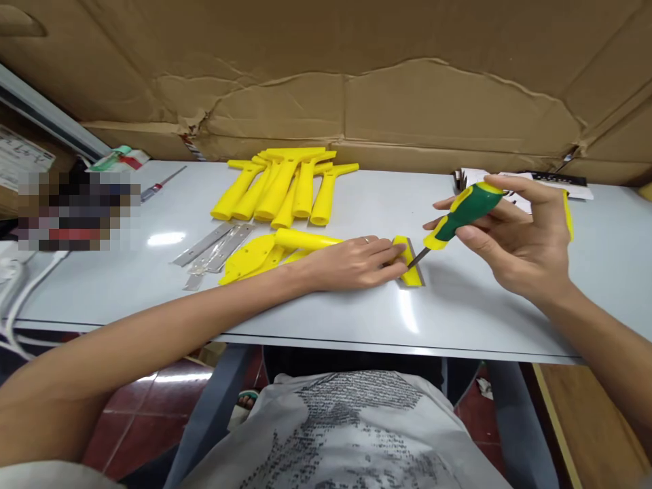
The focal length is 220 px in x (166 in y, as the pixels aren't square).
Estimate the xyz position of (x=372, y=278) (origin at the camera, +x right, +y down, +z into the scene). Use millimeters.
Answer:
(48, 46, 217)

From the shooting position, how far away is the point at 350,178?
444 mm

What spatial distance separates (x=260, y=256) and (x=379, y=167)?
306 millimetres

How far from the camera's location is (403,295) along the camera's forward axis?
26.6 cm

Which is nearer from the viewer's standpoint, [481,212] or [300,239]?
[481,212]

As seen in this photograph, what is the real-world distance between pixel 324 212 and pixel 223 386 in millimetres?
411

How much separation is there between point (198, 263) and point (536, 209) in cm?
38.2

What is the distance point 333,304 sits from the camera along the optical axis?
0.269 metres

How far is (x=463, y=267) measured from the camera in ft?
0.912

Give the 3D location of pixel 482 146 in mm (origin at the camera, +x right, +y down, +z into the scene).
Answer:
(265, -222, 335)

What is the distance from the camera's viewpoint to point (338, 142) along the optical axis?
1.238ft

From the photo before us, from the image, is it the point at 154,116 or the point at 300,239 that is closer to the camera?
the point at 300,239

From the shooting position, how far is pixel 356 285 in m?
0.223

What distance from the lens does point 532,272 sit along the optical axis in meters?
0.152

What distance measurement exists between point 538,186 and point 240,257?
1.088 feet

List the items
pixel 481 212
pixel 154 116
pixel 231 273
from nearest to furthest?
pixel 481 212 < pixel 231 273 < pixel 154 116

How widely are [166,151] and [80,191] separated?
8.14 inches

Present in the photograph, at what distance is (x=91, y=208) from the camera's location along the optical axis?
1.289 ft

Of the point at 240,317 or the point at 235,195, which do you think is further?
the point at 235,195

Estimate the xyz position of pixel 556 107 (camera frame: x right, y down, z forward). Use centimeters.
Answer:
(32.5, -25.7, 26.4)

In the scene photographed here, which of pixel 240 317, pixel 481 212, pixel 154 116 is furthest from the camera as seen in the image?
pixel 154 116

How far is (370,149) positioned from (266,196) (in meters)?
0.216

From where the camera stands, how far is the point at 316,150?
37.2 centimetres
